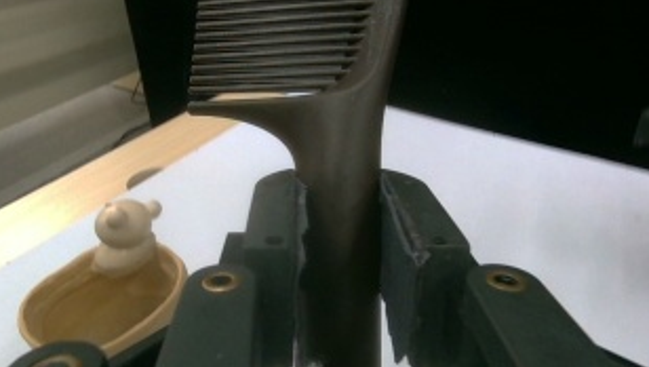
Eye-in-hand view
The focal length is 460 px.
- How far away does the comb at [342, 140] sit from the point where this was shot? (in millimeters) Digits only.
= 85
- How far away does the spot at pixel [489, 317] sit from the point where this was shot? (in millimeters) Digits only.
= 64
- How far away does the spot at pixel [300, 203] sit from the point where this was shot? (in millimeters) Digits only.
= 90
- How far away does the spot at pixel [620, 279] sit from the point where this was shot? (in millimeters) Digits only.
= 342
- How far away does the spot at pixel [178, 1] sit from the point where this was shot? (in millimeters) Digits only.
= 1261
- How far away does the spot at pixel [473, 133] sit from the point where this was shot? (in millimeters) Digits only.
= 511
